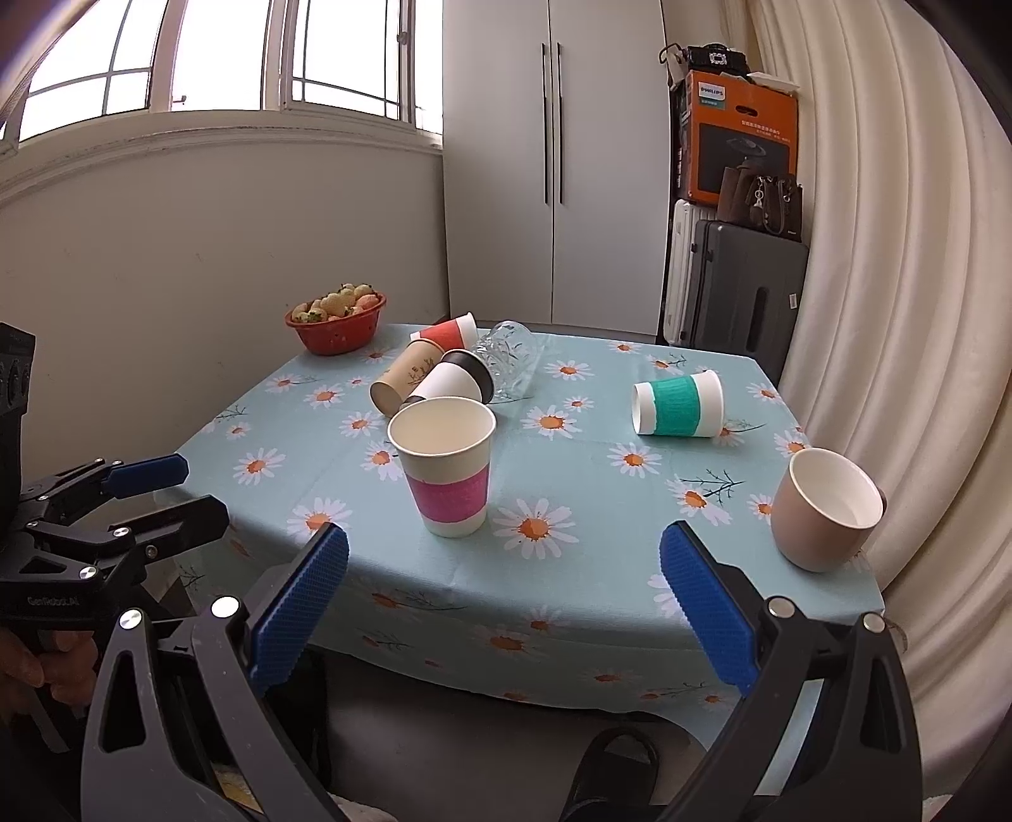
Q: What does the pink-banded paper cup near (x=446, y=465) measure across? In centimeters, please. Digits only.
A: 6.3
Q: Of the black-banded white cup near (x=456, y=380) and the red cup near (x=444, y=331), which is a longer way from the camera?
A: red cup
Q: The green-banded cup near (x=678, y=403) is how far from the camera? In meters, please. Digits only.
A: 0.364
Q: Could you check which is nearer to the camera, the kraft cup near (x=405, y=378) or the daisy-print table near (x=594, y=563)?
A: daisy-print table
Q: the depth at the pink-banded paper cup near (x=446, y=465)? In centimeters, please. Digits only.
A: 24.6
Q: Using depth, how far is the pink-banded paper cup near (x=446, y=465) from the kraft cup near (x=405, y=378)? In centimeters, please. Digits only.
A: 20.6
